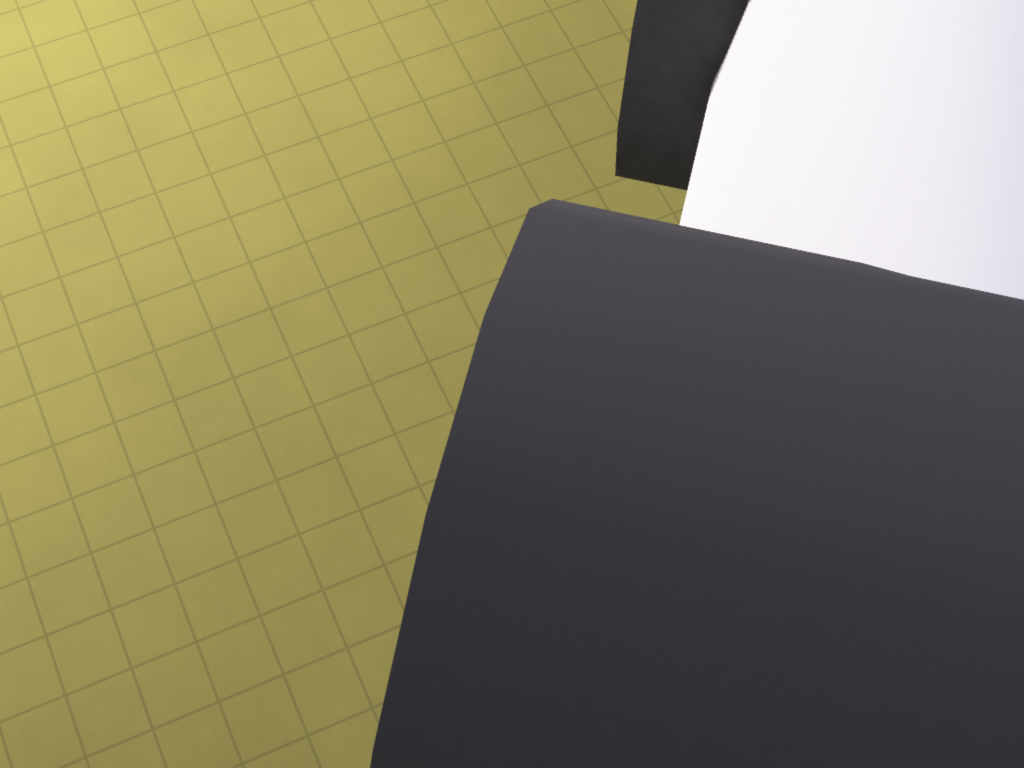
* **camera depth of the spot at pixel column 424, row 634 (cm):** 16.2
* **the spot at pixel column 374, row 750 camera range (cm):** 16.1
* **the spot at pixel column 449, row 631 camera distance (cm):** 16.1
